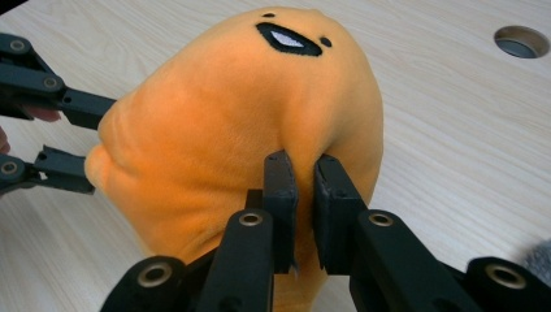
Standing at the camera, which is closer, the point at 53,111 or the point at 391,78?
the point at 53,111

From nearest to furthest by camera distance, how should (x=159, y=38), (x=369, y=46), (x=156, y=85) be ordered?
(x=156, y=85) → (x=369, y=46) → (x=159, y=38)

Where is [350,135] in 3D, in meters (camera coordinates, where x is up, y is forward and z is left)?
(0.008, 0.104, -0.028)

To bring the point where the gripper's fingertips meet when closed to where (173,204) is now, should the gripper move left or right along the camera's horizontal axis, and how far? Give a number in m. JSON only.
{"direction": "left", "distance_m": 0.043}

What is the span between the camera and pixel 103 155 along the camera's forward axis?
108 mm

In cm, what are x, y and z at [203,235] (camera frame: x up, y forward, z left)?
(-2.7, 9.6, 2.4)

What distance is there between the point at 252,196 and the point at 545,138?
0.273 metres

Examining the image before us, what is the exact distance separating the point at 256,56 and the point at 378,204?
15.8cm

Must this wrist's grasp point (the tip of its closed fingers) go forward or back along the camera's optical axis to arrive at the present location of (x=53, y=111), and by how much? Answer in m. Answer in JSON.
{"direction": "forward", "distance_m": 0.031}

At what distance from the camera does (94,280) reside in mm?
204

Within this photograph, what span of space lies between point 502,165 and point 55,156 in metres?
0.297

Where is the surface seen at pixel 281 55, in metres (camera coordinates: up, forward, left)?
(0.033, 0.090, -0.002)

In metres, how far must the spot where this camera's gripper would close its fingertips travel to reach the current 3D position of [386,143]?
0.156

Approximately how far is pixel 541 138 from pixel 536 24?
0.151 metres

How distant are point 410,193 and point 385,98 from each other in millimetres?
96

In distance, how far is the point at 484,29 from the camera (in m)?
0.299

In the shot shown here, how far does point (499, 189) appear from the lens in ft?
0.702

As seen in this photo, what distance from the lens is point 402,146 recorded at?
0.238 meters

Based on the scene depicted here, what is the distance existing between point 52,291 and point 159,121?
0.188m

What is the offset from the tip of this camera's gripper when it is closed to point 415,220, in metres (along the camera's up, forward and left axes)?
(-0.038, 0.094, -0.095)

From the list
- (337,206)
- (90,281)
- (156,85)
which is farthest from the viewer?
(90,281)

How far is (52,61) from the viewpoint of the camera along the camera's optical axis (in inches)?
12.77

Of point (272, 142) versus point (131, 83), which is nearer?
point (272, 142)

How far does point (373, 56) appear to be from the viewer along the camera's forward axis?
0.961 ft

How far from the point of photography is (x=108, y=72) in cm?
31.0

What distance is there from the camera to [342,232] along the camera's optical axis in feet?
0.251

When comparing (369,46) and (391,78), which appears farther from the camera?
(369,46)
